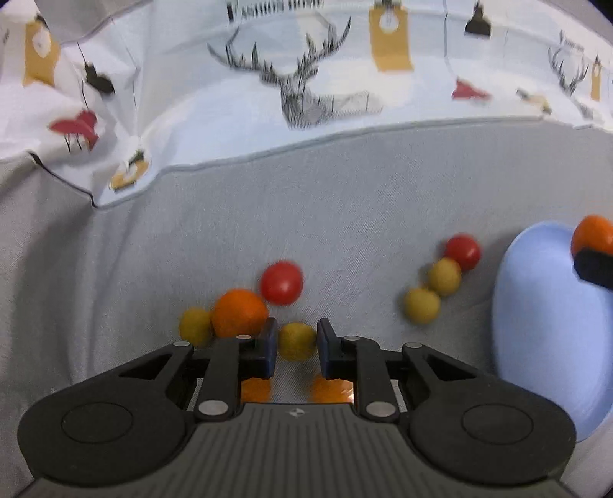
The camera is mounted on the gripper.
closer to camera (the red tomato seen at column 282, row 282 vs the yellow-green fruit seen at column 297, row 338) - the yellow-green fruit
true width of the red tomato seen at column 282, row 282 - 3.0 centimeters
